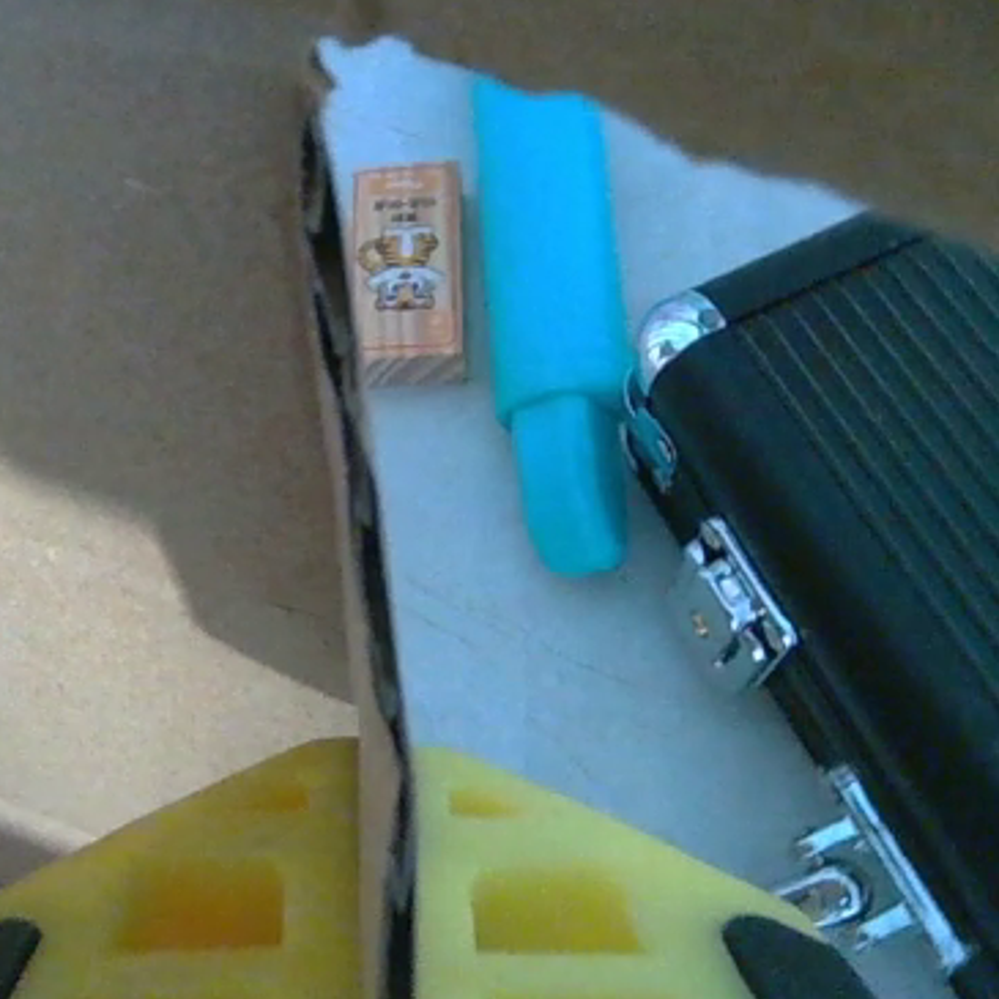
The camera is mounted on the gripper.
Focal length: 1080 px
### What distance separates the black rectangular case seen at column 972, row 477 from the camera? Give it in inches.
6.8 inches

### How far apart sideways are the gripper tips and the small wooden block seen at column 409, row 261, and in what direction? Give it in inches.
right: 0.4 inches

### aim check on the black rectangular case seen at column 972, row 477, tolerance 2 inches
(Y/N)
N

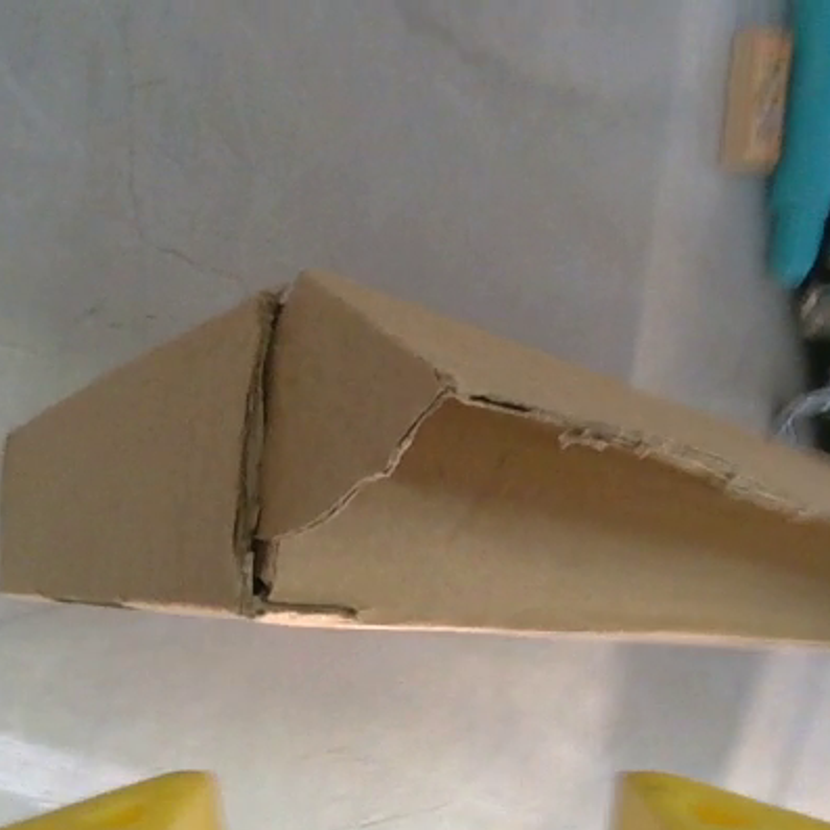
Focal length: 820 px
### What distance separates the cardboard seen at column 335, row 454 from the camera? Give it in inches.
4.4 inches

### How far apart sideways are the gripper tips and the cardboard seen at column 335, row 454, and in what direction? Give it in inches.
left: 0.4 inches

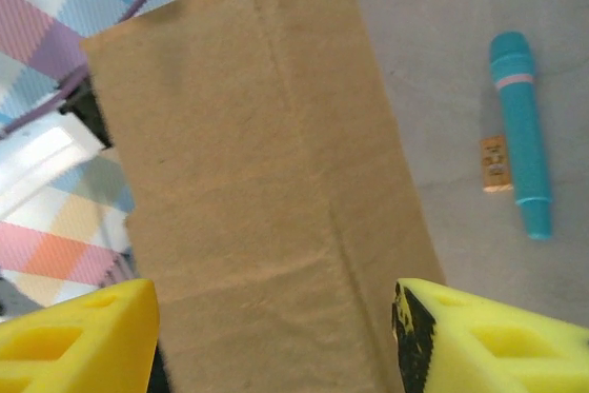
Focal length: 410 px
### What distance separates the small wooden block seen at column 493, row 148 from the camera? Give it in inches.
18.1 inches

### How far apart sideways are the gripper tips and the small wooden block seen at column 493, row 148, and in what direction? Give it in inches.
right: 9.9 inches

